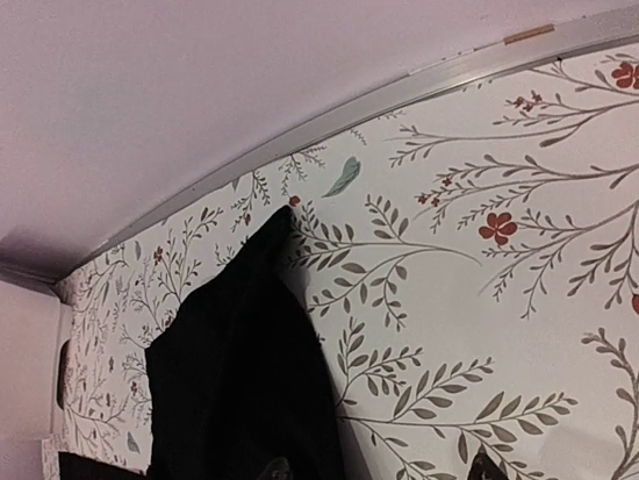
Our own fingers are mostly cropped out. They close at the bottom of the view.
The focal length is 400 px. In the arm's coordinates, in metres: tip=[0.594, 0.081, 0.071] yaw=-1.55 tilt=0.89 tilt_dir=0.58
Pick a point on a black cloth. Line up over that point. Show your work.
Black cloth: pixel (241, 389)
Where the gripper would land: (467, 439)
Error right in the picture ≈ -0.133 m
Error up in the picture ≈ 0.020 m
Picture right, in the arm's axes = (cos(yaw), sin(yaw)) = (cos(-1.55), sin(-1.55)) = (0.021, -1.000)
Picture up, in the arm's axes = (-sin(yaw), cos(yaw)) = (1.000, 0.021)
Move = error right × picture right + error up × picture up = -0.133 × (0.021, -1.000) + 0.020 × (1.000, 0.021) = (0.017, 0.133) m
Goal = tip + move = (0.594, 0.081) + (0.017, 0.133) = (0.611, 0.214) m
Length of the move = √(0.017² + 0.133²) = 0.134 m
Lined up to begin with (within 0.02 m)? 0.134 ≥ 0.02, so no
